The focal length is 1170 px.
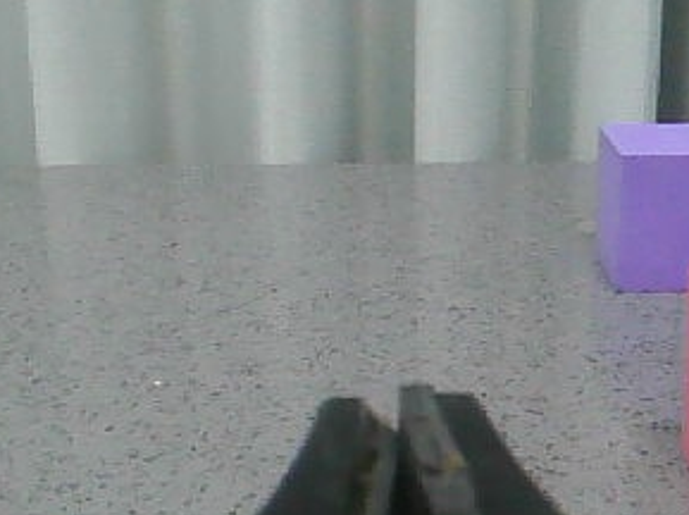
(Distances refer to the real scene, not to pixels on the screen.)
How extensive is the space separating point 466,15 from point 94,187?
9.51 inches

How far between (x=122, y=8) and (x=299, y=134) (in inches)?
5.21

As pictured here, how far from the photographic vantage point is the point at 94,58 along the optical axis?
28.24 inches

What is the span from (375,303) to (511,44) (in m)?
0.293

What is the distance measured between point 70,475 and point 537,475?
0.139m

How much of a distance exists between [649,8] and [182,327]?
0.371m

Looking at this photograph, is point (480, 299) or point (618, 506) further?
point (480, 299)

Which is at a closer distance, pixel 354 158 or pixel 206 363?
pixel 206 363

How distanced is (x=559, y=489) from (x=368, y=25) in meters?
0.446

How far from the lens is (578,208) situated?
2.008ft

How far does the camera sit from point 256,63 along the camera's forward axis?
71.4 cm

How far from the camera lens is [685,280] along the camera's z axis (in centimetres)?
48.9

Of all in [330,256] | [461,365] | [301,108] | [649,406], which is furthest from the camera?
[301,108]

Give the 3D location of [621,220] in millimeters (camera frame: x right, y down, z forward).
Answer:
(115, -15, 484)

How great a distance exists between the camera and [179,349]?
44.7 cm

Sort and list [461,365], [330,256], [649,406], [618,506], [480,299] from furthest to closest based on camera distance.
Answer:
1. [330,256]
2. [480,299]
3. [461,365]
4. [649,406]
5. [618,506]

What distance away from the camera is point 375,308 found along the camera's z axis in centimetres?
48.2

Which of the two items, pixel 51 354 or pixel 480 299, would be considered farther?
pixel 480 299

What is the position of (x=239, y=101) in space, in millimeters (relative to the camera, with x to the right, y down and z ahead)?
(-66, -98, 732)

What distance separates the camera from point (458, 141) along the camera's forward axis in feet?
2.353

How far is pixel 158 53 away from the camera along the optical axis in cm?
73.7

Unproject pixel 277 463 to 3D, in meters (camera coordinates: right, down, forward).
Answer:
(-0.020, 0.063, 0.361)

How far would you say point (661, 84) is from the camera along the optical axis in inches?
28.63
